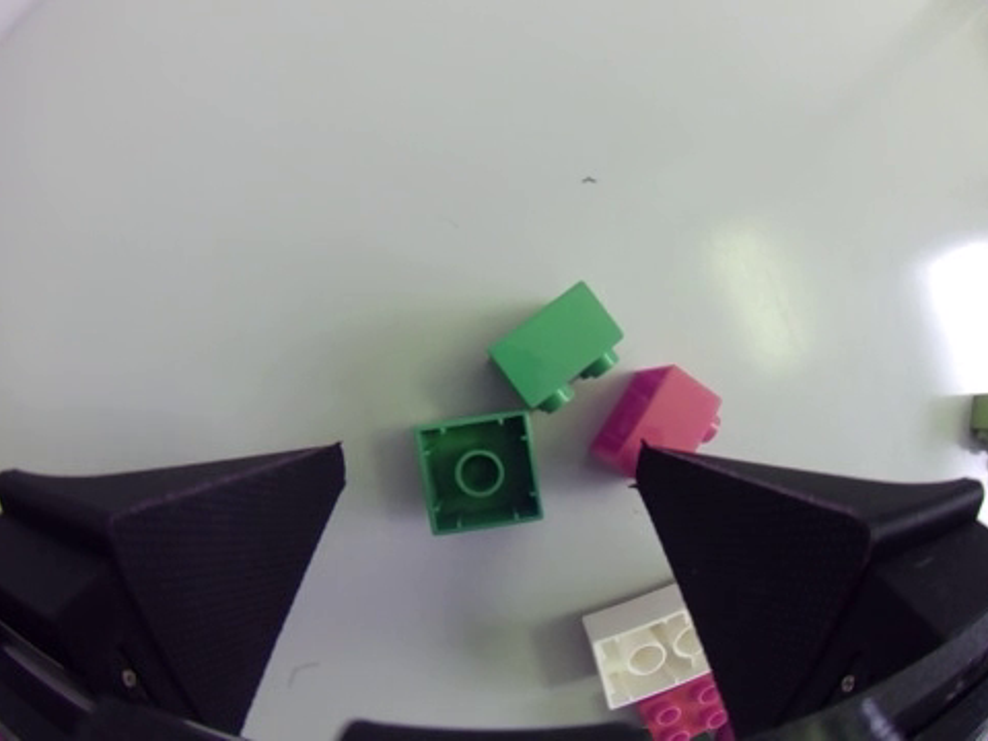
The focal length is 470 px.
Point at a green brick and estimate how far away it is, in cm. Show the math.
Pixel: (474, 449)
Edges: (471, 419), (487, 527)
Span in the image = sqrt((487 - 471)**2 + (527 - 419)**2) = 109 px
Real span ~ 3.1 cm
Distance from the camera = focal length * real span / span in the image = 470 * 3.1 / 109 = 13.4 cm
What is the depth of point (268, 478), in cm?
7.5
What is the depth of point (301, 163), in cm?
15.8
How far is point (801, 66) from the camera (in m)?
0.16
